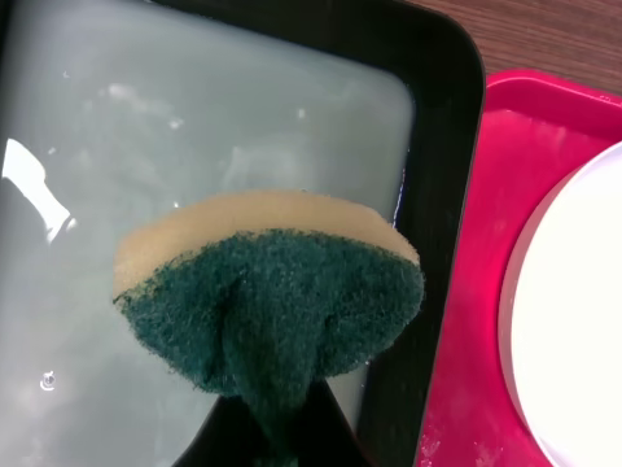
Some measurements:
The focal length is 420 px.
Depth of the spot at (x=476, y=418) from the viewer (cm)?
21.3cm
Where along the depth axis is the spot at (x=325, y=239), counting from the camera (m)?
0.072m
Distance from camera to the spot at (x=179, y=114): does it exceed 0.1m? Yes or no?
yes
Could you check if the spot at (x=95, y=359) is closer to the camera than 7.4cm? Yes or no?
no
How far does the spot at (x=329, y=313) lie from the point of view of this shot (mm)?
78mm
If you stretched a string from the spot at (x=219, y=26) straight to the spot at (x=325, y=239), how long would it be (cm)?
14.0cm
